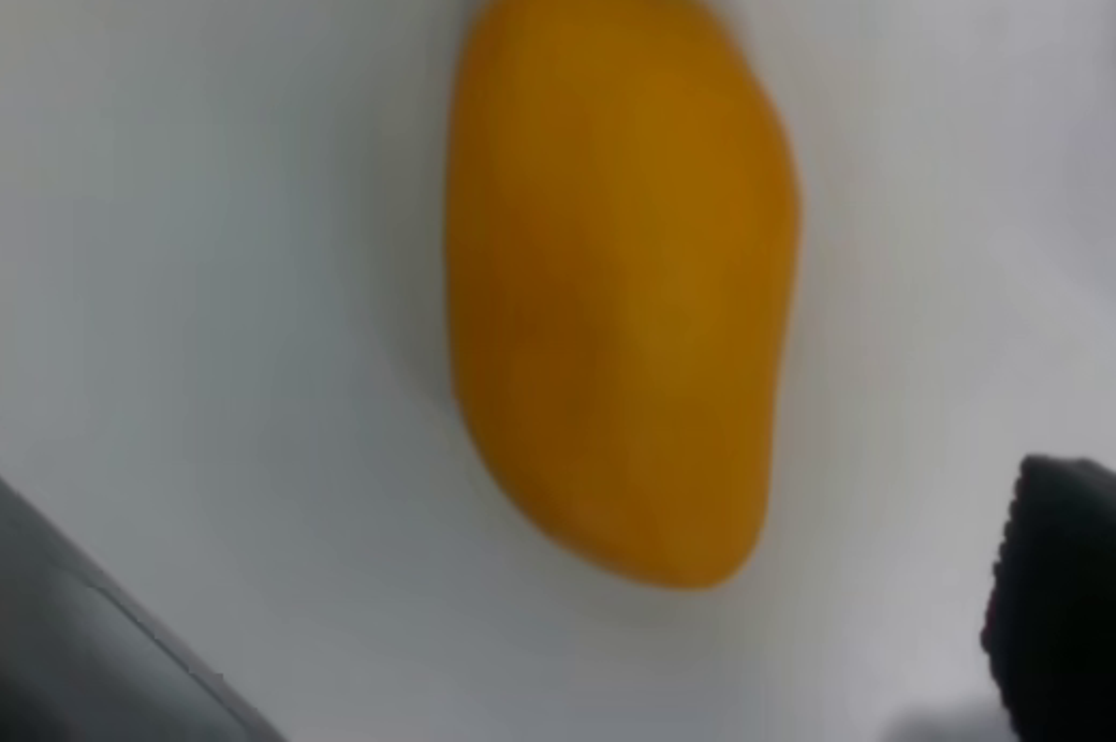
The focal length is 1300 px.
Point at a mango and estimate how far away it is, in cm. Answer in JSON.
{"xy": [623, 269], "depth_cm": 23.1}
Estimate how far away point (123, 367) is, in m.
0.299
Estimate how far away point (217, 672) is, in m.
0.305
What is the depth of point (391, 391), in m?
0.290
